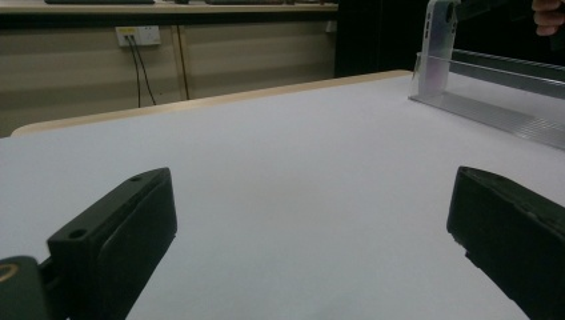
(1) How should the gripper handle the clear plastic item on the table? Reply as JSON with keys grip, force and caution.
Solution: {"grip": "pinch one of the upright walls", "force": "light", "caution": "wait until the nearby hand is clear, and don't flex or scratch the plastic"}
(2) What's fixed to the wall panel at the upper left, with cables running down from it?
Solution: White power sockets
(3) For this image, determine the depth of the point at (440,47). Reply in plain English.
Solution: Measured from the camera, the point at (440,47) is 0.457 meters away.
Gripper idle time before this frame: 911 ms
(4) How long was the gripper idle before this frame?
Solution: The gripper was idle for 911 ms before this frame.
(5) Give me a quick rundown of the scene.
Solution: A wrist or gripper camera looks across a mostly bare white tabletop, with two dark gripper fingers open at the lower left and right. A clear plastic holder stands near the far right edge, and part of a hand shows in the top right corner. Behind the table there's a beige panelled wall or desk front with sockets and cables.
